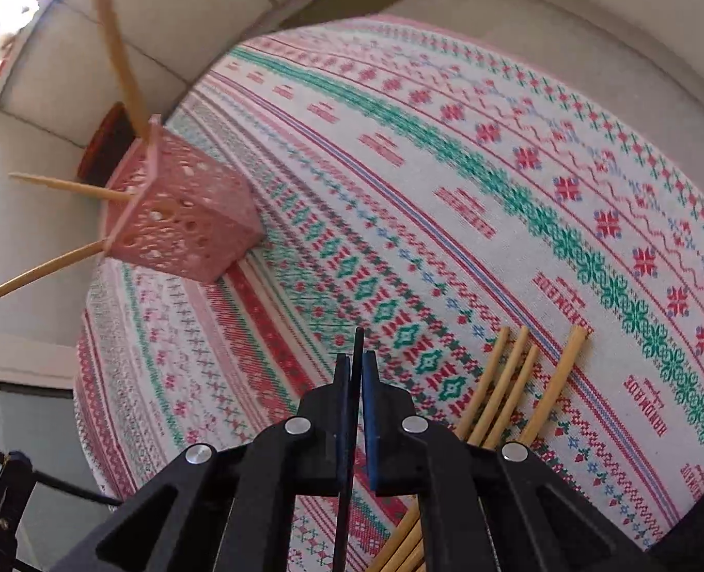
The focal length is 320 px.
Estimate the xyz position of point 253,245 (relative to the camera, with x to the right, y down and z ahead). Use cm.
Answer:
(-7.2, -3.0, 22.5)

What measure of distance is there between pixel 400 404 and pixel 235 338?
0.16 metres

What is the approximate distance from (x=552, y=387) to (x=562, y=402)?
0.42 inches

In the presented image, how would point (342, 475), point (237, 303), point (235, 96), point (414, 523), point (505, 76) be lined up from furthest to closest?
point (235, 96) → point (237, 303) → point (505, 76) → point (414, 523) → point (342, 475)

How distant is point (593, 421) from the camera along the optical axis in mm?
107

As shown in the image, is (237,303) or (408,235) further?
(237,303)

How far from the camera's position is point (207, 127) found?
30.1 cm

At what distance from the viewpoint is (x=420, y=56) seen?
7.61 inches

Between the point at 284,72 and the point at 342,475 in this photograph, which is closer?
the point at 342,475

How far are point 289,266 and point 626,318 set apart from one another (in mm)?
199

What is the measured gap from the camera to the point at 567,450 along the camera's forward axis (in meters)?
0.11

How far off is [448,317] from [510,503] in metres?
0.11

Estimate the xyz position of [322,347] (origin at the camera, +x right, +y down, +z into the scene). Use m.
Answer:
(-0.017, 0.036, 0.182)

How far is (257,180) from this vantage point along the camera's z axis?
0.790ft

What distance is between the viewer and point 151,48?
24.75 inches

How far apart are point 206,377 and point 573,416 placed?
244 mm

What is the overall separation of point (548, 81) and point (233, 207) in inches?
8.86

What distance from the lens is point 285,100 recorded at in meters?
0.25

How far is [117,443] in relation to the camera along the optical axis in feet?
0.97

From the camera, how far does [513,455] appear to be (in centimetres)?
6.4

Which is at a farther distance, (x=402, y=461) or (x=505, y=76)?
(x=505, y=76)

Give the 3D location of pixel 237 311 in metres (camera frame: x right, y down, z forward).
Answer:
(-0.083, 0.018, 0.221)

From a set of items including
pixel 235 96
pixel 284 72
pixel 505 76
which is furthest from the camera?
pixel 235 96
